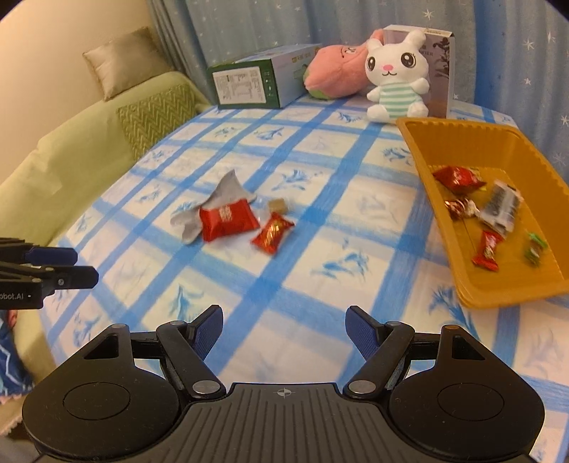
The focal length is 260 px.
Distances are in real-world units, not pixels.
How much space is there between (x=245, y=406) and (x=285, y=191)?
0.323 metres

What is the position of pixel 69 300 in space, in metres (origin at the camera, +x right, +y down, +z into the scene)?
(-0.321, 0.080, 0.299)

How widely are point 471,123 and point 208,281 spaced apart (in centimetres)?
40.6

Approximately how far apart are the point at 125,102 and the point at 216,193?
1.227 meters

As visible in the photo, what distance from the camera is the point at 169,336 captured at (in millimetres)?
80

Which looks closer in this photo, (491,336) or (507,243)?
(491,336)

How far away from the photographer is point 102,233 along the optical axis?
1.262 ft

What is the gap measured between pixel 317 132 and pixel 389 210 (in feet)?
0.751

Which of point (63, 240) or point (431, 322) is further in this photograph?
point (63, 240)

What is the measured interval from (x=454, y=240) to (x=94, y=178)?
148.7 centimetres

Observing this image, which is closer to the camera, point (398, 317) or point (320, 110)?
point (398, 317)

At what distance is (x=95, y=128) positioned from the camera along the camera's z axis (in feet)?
3.279

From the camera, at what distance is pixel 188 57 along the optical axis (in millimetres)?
1171

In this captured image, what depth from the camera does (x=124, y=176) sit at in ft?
1.651

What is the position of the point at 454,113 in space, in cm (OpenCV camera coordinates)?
(37.9, -29.3, 44.7)

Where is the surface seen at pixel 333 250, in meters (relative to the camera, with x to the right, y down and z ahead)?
(0.052, 0.005, 0.274)

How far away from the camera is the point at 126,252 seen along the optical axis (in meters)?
0.339

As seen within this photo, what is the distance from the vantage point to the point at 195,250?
313mm

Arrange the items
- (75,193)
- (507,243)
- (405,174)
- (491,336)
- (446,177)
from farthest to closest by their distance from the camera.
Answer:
(75,193) → (405,174) → (446,177) → (507,243) → (491,336)

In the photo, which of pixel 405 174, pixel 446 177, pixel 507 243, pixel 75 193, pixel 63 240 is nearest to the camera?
pixel 507 243

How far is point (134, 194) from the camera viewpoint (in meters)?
0.440

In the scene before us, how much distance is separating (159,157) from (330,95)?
16.08 inches

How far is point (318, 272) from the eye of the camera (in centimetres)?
26.0
